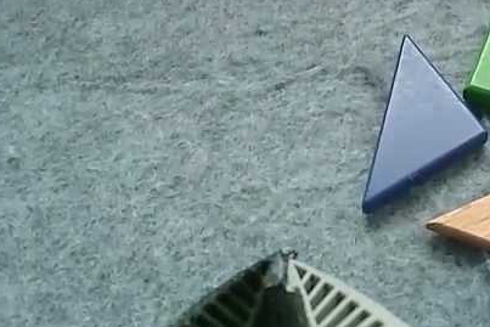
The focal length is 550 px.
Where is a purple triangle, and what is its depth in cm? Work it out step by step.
Pixel: (418, 128)
Endpoints: (382, 123), (479, 147)
Span in the image = √((479 − 382)² + (147 − 123)²) = 100 px
True span ≈ 3.1 cm
Depth = focal length × true span ÷ span in the image = 550 × 3.1 ÷ 100 = 17.1 cm
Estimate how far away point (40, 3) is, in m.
0.244
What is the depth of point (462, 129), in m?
0.173
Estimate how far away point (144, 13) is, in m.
0.229
